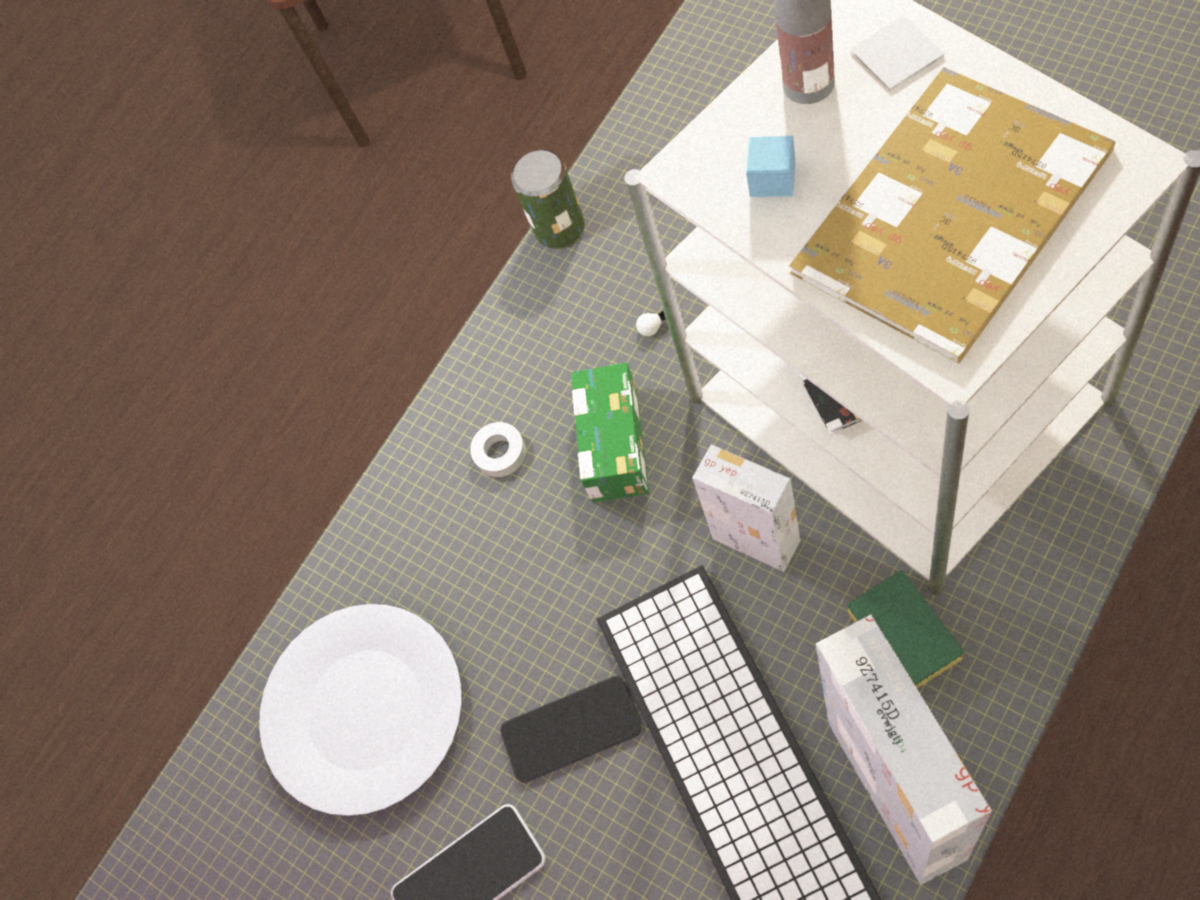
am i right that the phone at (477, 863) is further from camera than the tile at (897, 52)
yep

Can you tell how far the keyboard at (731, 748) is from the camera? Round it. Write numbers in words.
one hundred thirty-one centimetres

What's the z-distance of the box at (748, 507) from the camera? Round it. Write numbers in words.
one hundred twenty-six centimetres

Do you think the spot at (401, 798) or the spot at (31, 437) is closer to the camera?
the spot at (401, 798)

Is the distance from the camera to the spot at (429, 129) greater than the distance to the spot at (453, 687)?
yep

